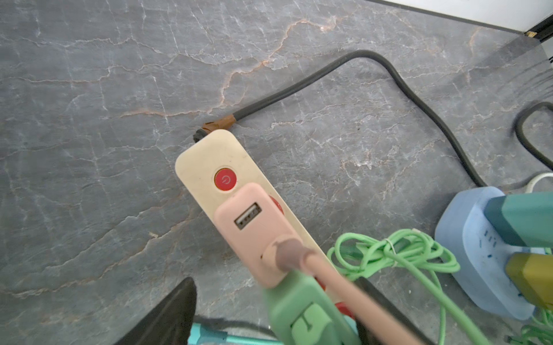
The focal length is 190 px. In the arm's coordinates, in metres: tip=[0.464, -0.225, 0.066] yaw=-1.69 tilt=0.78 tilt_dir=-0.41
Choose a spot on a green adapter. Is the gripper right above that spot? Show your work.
Green adapter: pixel (299, 317)
Where the gripper would land: (274, 283)
Offset right in the image: about 0.006 m
Offset up in the image: about -0.008 m
Image right, in the arm's axes = (cos(yaw), sin(yaw)) = (cos(-1.69), sin(-1.69)) = (-0.119, -0.993)
Image up, in the arm's axes = (-sin(yaw), cos(yaw)) = (0.993, -0.119)
Move = offset right * image right + offset up * image up = 0.006 * (-0.119, -0.993) + (-0.008) * (0.993, -0.119) = (-0.009, -0.005) m
New position = tip + move = (0.464, -0.225) + (-0.009, -0.005) = (0.455, -0.230) m
Length of the move = sqrt((-0.009)^2 + (-0.005)^2) = 0.010 m
Lined up (within 0.02 m)? 0.010 < 0.02, so yes
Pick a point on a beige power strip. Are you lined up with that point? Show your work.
Beige power strip: pixel (206, 155)
Where the gripper would land: (274, 283)
Offset right in the image: about -0.040 m
Offset up in the image: about 0.071 m
Image right, in the arm's axes = (cos(yaw), sin(yaw)) = (cos(-1.69), sin(-1.69)) = (-0.119, -0.993)
Image up, in the arm's axes = (-sin(yaw), cos(yaw)) = (0.993, -0.119)
Move = offset right * image right + offset up * image up = -0.040 * (-0.119, -0.993) + 0.071 * (0.993, -0.119) = (0.075, 0.031) m
New position = tip + move = (0.464, -0.225) + (0.075, 0.031) = (0.539, -0.194) m
Length of the move = sqrt(0.075^2 + 0.031^2) = 0.081 m
Lined up (within 0.02 m)? 0.081 >= 0.02, so no
